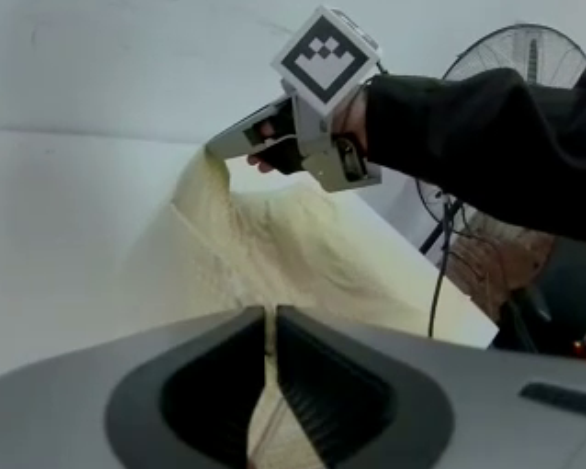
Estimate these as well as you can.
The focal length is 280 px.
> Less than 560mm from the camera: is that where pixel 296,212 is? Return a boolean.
True
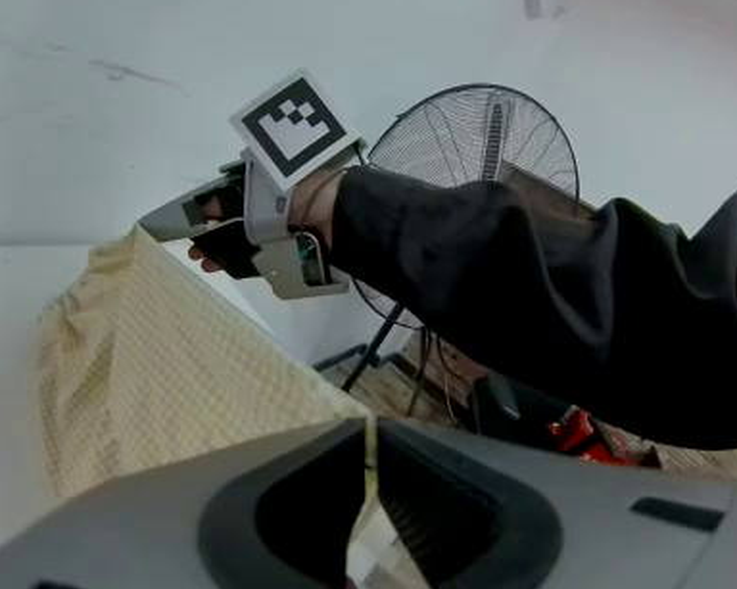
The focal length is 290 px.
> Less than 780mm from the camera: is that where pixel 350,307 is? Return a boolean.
False
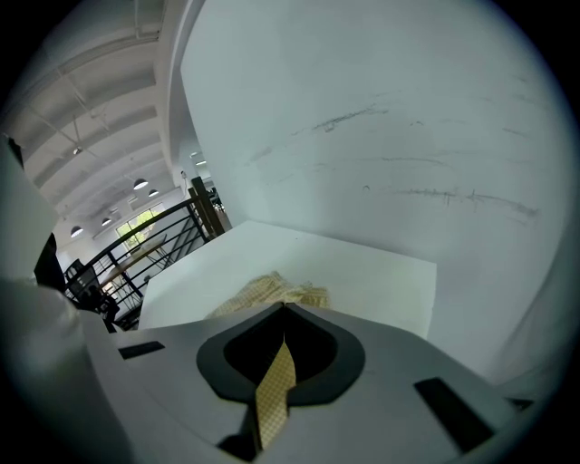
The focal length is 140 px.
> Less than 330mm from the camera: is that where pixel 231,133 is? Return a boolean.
False
